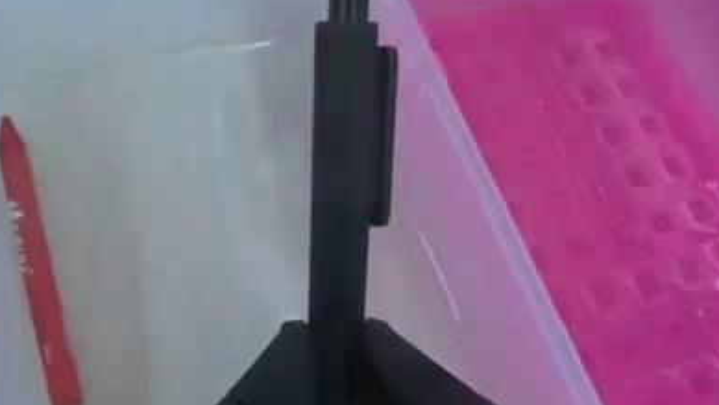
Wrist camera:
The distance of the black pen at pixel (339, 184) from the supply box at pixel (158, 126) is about 10.6cm.
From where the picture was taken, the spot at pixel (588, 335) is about 19.3cm away.
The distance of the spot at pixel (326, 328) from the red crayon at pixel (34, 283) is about 10.1cm.
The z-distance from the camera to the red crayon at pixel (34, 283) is 15.5cm.
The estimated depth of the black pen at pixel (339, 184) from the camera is 9.9cm.
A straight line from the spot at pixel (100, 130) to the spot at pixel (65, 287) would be 5.1cm long.
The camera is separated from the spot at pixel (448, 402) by 7.5cm.
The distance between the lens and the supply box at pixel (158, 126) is 18.3cm.
